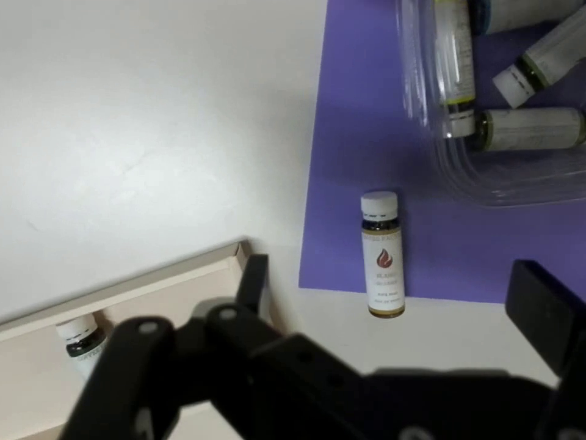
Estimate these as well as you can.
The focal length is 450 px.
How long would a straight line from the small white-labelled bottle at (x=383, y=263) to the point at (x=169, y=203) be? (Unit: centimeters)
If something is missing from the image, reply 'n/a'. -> Around 13.9 cm.
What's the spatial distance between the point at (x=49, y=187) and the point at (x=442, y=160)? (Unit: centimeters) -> Around 24.3 cm, point to point.
